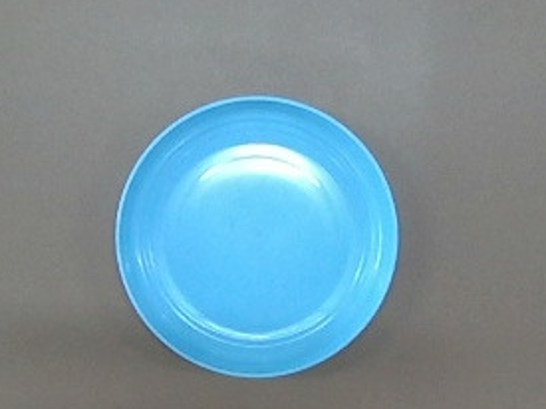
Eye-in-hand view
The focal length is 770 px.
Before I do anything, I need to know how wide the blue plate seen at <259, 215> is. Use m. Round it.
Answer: 0.20 m.
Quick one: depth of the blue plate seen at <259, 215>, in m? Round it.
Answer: 0.55 m.
